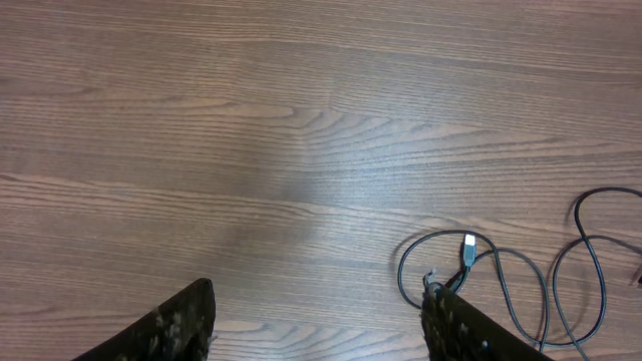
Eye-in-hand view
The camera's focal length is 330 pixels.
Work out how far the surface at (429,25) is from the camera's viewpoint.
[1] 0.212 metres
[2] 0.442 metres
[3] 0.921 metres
[2] 0.442 metres
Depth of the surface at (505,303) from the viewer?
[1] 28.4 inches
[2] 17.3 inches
[2] 17.3 inches
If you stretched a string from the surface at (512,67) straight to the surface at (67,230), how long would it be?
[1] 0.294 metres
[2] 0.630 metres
[2] 0.630 metres
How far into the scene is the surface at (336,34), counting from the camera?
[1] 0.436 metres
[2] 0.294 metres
[1] 0.436 metres
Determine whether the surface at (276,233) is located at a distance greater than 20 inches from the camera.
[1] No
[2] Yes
[1] No
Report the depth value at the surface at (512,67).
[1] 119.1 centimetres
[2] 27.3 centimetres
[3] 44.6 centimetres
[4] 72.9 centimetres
[3] 44.6 centimetres
